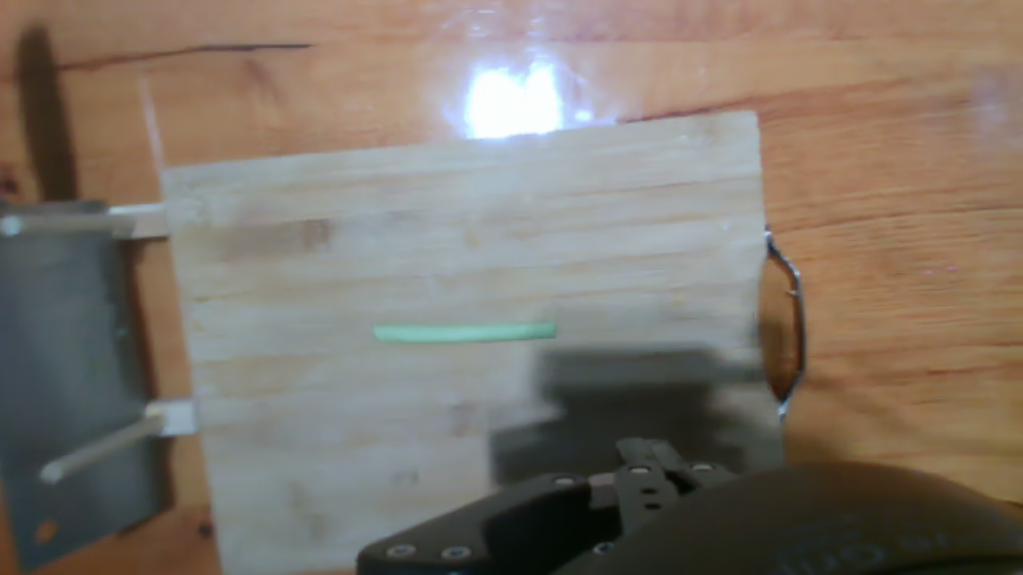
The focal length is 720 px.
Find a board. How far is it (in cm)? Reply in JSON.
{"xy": [577, 229], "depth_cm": 40.3}
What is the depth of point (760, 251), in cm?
40.3
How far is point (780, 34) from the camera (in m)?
0.408
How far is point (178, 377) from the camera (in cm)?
43.4
